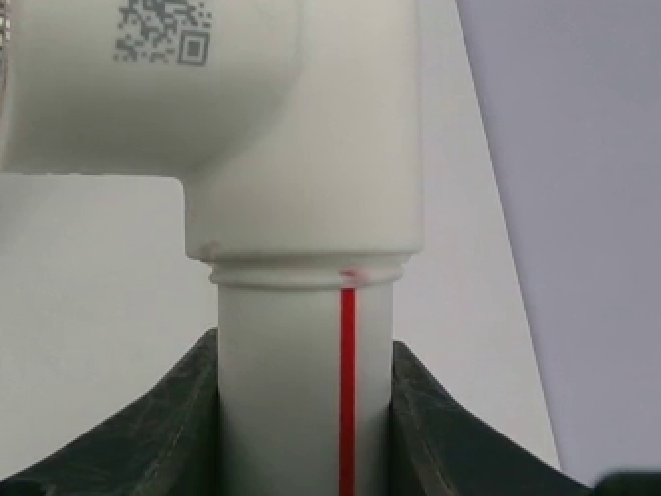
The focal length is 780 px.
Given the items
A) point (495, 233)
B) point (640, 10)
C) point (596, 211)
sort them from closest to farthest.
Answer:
point (640, 10)
point (596, 211)
point (495, 233)

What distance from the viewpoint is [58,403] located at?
46.6 centimetres

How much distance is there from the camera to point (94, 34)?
0.081 metres

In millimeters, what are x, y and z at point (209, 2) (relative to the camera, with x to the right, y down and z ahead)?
(-14, -27, 87)

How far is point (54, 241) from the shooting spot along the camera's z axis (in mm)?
464

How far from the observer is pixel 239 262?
0.102 m

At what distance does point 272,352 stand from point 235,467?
0.019 m

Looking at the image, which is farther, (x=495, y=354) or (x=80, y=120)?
(x=495, y=354)

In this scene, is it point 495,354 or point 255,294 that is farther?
point 495,354

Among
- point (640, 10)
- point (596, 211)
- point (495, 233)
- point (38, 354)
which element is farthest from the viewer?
point (495, 233)

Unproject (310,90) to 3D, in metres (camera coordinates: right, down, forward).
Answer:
(-0.003, -0.020, 0.097)

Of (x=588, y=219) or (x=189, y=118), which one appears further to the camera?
(x=588, y=219)

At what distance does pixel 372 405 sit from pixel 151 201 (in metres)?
0.415

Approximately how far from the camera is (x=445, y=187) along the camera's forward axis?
652 mm

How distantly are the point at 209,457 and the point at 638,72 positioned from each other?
0.535 m

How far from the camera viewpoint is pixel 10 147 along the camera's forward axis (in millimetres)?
84

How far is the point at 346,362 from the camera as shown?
0.104 meters

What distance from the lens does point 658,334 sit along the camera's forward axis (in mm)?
614

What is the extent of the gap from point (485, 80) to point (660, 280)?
0.219 m

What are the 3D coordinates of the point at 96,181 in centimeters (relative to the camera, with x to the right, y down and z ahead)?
(-14.5, -4.1, 47.9)

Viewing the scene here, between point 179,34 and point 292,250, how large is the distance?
29 mm

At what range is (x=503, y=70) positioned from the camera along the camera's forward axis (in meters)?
0.650

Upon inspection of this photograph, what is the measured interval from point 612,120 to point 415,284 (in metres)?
0.196
